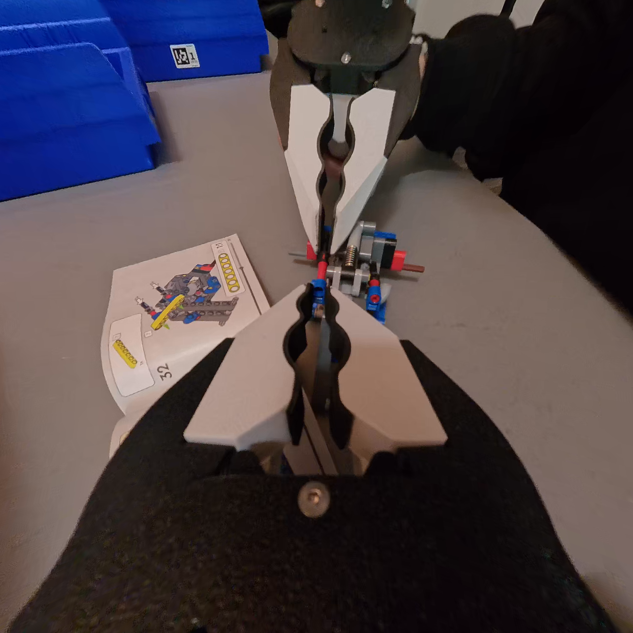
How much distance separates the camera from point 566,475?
0.15m

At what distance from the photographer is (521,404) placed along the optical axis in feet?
0.55

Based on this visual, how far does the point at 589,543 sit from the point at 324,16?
0.32 metres

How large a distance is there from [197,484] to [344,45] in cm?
22.8

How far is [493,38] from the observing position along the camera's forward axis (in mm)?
225

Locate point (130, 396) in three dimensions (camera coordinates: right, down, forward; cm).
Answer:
(-10.9, 4.7, 15.5)

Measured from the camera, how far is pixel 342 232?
16.4 centimetres

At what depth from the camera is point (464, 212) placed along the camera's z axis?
263mm

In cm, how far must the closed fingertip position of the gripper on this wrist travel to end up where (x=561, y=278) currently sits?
21.4

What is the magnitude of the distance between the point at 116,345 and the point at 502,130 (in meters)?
0.38

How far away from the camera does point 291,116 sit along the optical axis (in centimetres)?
16.3

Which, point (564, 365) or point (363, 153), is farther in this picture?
point (564, 365)

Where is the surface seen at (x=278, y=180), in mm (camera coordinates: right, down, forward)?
(-41, -147, 288)

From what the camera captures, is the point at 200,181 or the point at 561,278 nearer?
the point at 561,278

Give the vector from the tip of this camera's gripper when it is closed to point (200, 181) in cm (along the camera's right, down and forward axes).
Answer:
(-12.4, -13.1, 13.2)

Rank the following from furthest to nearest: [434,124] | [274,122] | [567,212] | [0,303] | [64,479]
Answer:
[274,122], [434,124], [567,212], [0,303], [64,479]

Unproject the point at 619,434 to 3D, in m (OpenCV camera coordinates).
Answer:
(0.180, 0.070, 0.158)

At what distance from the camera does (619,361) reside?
182mm

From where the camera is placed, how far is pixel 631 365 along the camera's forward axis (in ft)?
0.59

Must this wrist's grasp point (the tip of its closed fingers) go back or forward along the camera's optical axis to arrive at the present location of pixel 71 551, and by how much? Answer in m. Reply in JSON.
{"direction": "back", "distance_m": 0.104}

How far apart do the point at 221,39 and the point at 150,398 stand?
0.62 meters

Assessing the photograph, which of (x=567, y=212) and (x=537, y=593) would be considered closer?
(x=537, y=593)

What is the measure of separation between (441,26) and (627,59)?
3397 millimetres

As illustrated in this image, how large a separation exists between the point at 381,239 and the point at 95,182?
0.31m

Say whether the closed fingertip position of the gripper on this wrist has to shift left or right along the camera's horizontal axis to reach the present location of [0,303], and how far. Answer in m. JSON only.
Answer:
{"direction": "left", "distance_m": 0.240}

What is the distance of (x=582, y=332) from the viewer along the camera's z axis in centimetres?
19.4

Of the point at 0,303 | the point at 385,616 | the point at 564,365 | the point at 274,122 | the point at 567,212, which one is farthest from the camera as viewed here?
the point at 274,122
